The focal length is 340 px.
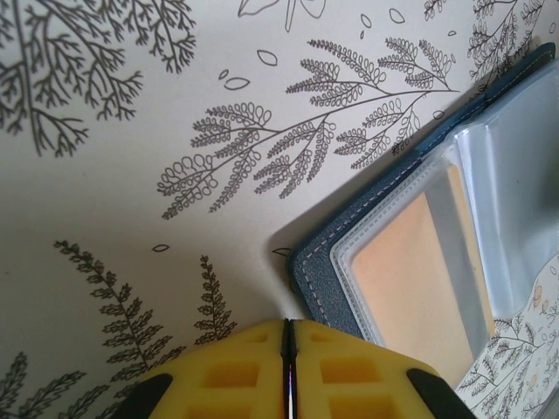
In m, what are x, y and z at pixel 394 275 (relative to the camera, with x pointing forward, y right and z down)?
(0.106, 0.035, 0.020)

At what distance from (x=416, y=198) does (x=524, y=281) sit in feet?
0.31

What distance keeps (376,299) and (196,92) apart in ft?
0.25

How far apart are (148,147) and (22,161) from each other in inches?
0.82

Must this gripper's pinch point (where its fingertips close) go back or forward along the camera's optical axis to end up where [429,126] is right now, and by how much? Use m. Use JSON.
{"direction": "forward", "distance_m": 0.023}

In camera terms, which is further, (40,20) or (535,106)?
(535,106)

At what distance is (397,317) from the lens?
110 mm

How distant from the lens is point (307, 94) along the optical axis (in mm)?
87

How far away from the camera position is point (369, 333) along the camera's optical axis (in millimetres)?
104

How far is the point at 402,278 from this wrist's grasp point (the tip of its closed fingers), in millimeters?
41

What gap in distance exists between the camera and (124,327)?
2.78 inches

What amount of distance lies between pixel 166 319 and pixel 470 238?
112 millimetres

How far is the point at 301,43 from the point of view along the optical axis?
0.08 m

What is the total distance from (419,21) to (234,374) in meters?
0.11

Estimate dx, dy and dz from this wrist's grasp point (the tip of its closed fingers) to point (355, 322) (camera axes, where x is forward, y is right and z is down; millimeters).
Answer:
(6, 20, -1)

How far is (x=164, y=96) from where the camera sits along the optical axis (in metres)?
0.07

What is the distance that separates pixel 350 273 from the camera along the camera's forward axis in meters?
0.10

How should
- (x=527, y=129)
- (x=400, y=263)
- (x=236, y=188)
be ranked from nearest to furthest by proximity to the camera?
(x=236, y=188) < (x=400, y=263) < (x=527, y=129)

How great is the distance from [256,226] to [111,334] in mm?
39

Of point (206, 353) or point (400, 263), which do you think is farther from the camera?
point (400, 263)

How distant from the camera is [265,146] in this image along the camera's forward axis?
0.08 m

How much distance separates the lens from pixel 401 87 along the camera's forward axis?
0.347 feet

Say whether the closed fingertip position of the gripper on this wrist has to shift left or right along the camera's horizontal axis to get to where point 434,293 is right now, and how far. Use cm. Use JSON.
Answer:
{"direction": "right", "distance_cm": 5.2}

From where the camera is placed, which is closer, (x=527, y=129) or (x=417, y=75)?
(x=417, y=75)

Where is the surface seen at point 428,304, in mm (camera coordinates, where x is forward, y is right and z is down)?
(119, 51, 33)

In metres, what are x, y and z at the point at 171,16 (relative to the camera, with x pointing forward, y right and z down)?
(0.066, -0.022, -0.038)

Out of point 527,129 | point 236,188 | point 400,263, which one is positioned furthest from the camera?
point 527,129
